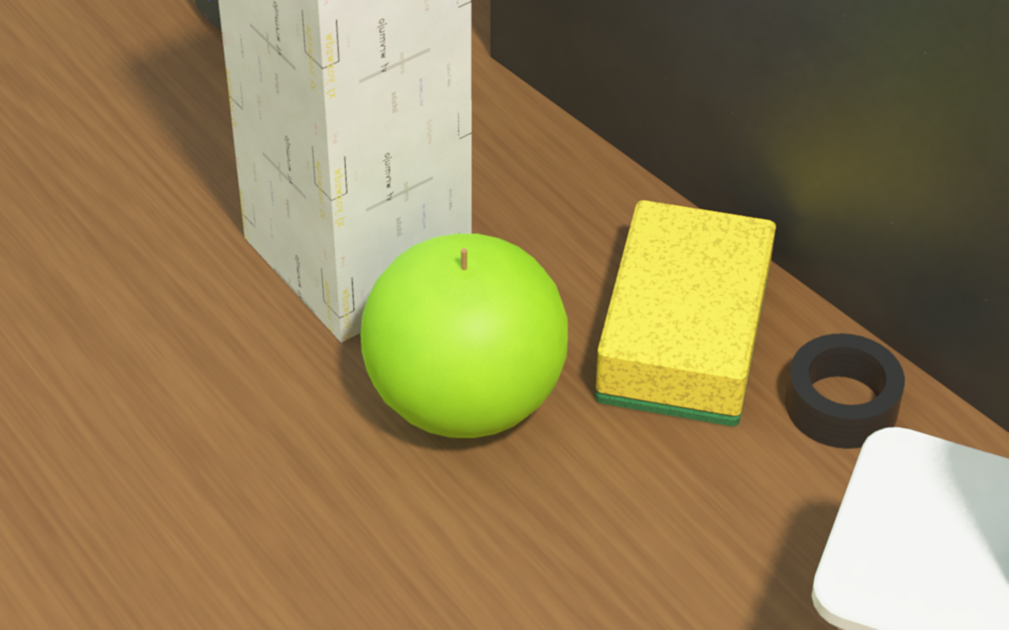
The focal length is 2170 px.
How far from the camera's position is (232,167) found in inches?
39.65

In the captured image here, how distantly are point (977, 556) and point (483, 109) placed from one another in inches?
15.06

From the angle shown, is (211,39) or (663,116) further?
(211,39)

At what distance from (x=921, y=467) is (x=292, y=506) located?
25.4 centimetres

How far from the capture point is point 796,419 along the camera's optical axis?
0.899m

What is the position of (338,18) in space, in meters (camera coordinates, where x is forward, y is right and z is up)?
(0.808, -0.062, 0.110)

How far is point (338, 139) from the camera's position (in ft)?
2.788

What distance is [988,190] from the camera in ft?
2.745

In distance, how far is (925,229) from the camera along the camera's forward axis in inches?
34.50

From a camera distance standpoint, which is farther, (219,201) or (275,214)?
(219,201)

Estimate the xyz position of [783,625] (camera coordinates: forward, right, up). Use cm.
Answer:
(83.4, 10.7, -11.9)

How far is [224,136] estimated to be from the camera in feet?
3.351

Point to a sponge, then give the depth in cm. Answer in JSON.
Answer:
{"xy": [685, 313], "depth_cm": 90.1}

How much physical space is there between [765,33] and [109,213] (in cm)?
30.8

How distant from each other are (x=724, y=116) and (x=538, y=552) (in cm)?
21.5

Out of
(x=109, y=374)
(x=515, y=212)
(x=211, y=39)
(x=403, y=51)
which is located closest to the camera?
(x=403, y=51)

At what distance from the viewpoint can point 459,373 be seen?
0.844 meters

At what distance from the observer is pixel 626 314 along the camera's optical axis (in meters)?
0.900
